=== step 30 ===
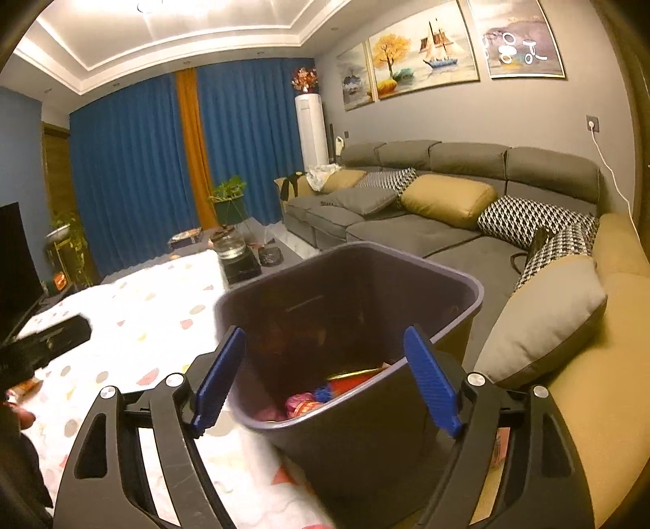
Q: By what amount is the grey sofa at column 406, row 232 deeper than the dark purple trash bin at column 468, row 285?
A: 108.5 centimeters
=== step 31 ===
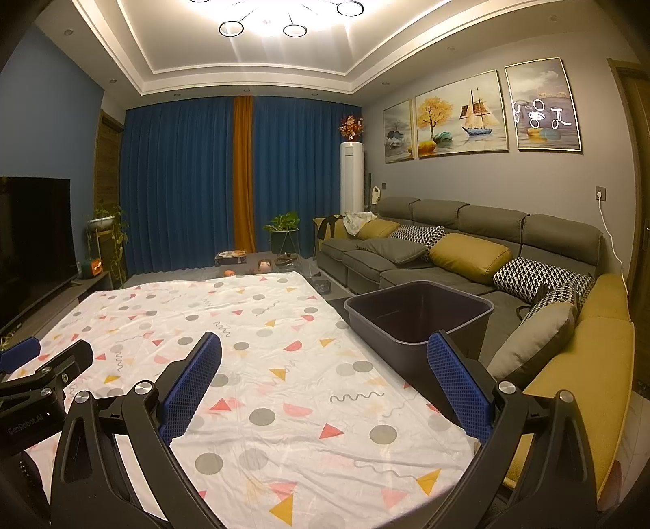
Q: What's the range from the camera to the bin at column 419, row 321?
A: 56.4 centimeters
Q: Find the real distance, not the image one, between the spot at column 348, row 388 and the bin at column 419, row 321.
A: 31.7 centimeters
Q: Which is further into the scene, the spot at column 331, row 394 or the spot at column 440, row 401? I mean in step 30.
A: the spot at column 331, row 394
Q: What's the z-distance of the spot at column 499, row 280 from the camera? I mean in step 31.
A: 126.9 centimeters
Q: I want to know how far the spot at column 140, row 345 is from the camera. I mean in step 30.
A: 28.4 centimeters
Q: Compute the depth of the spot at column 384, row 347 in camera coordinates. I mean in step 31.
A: 36.1 centimeters
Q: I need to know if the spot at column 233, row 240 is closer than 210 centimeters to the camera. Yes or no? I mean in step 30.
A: yes
